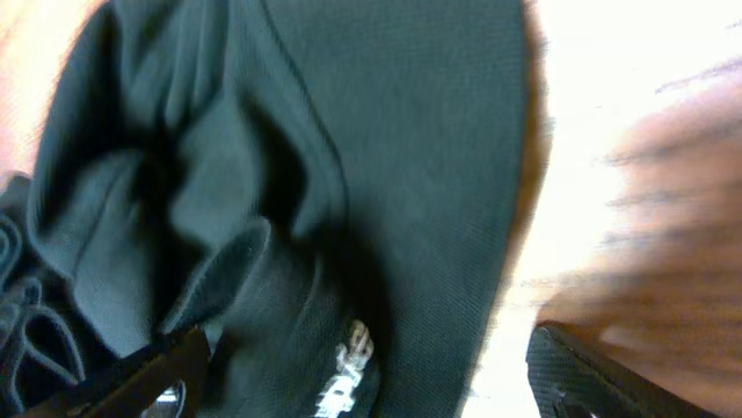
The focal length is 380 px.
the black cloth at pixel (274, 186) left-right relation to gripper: left
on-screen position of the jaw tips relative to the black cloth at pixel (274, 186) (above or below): below
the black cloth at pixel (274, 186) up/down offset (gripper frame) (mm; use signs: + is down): -29
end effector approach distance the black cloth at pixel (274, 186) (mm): 35
